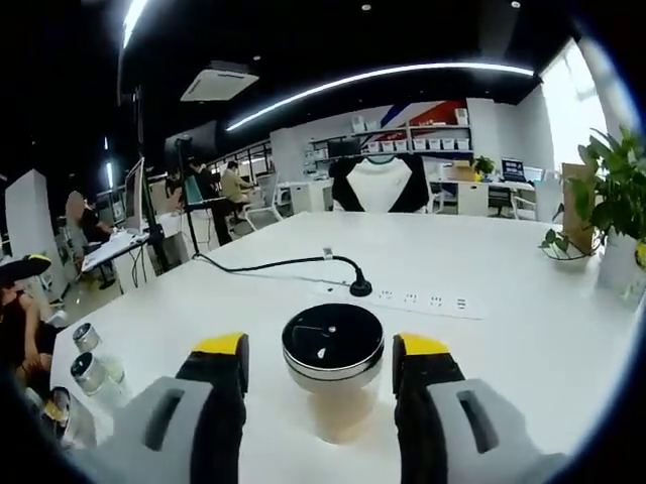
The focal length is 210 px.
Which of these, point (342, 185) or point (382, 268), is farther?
point (342, 185)

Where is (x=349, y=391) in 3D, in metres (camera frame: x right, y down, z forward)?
(0.015, 0.078, 0.089)

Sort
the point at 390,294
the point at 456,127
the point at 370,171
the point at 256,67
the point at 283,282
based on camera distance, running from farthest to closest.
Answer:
the point at 456,127, the point at 256,67, the point at 370,171, the point at 283,282, the point at 390,294

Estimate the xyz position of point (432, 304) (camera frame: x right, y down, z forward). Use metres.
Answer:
(0.169, 0.095, 0.279)

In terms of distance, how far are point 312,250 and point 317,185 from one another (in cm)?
305.6

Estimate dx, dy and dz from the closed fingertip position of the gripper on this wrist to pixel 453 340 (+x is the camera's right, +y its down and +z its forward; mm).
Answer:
(153, 67, 75)

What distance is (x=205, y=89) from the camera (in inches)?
84.45

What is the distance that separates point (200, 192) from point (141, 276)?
968 mm

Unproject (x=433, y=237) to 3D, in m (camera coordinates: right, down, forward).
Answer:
(0.315, -0.010, 0.532)

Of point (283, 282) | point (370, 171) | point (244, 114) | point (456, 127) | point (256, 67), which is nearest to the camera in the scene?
point (283, 282)

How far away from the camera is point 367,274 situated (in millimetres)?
395

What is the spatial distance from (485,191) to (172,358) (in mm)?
2724

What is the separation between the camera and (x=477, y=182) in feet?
6.10

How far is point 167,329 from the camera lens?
0.894ft

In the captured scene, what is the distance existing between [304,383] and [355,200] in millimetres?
971

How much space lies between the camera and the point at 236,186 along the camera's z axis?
3.87 meters

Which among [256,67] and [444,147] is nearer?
[256,67]

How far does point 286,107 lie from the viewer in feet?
15.93

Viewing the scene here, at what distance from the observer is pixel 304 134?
545.9 centimetres

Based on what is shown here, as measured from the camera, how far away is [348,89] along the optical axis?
4.11 m

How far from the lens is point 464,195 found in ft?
6.53

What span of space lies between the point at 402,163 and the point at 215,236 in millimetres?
1813

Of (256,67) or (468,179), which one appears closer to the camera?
(468,179)

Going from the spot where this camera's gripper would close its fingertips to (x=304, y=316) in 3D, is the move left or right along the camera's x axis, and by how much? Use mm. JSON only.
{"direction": "left", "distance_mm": 20}

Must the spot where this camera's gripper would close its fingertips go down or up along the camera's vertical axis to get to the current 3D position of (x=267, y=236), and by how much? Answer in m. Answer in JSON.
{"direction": "up", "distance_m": 0.071}

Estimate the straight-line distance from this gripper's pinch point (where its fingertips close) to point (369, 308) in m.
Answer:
0.19

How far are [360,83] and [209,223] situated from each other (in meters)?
4.40
